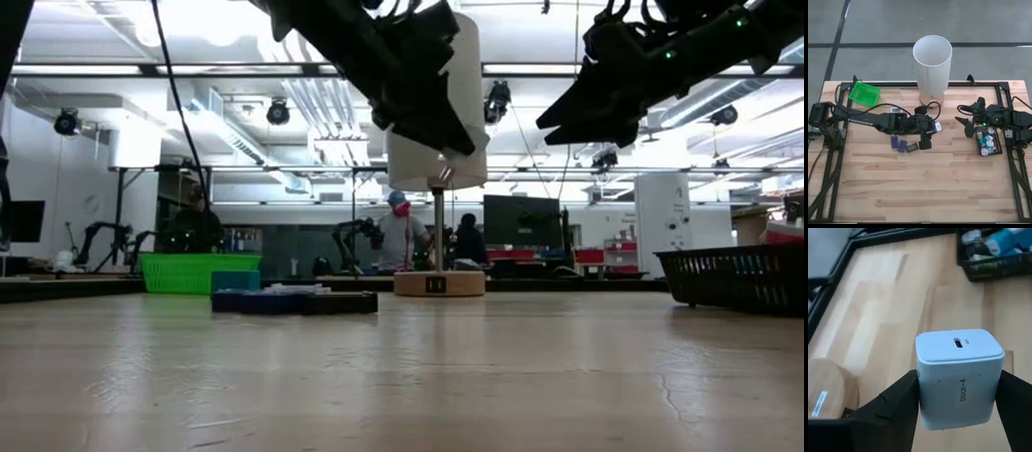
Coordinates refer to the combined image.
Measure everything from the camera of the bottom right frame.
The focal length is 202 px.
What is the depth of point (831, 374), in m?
0.281
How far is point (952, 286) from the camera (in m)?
0.351
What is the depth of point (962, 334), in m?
0.099
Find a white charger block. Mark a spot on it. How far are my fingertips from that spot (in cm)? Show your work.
Where the fingertips would meet: at (959, 377), depth ≈ 11.0 cm
White charger block: at (957, 380), depth ≈ 8.6 cm
Ahead = object depth - fingertip depth = 8.6 - 11.0 = -2.4 cm
Right of the fingertips ≈ -0.3 cm
Down from the fingertips ≈ -0.2 cm
Straight-line distance = sqrt(ahead^2 + right^2 + down^2) = sqrt((-2.4)^2 + (-0.3)^2 + (-0.2)^2) = 2.4 cm
